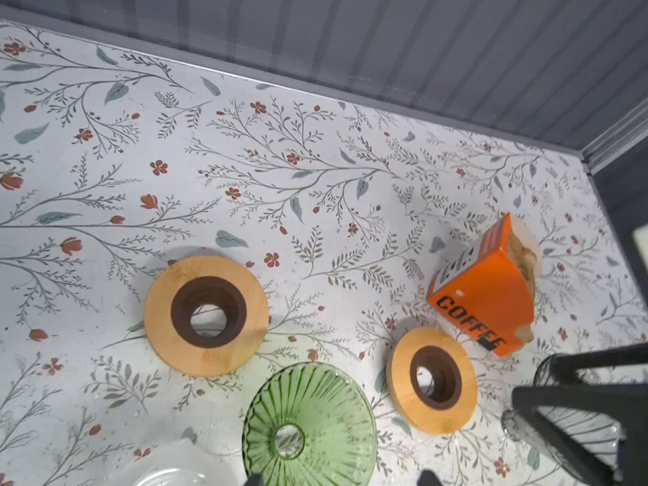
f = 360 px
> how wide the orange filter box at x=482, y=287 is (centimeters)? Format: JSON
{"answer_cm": 10.5}
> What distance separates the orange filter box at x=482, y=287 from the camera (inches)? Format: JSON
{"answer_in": 14.4}
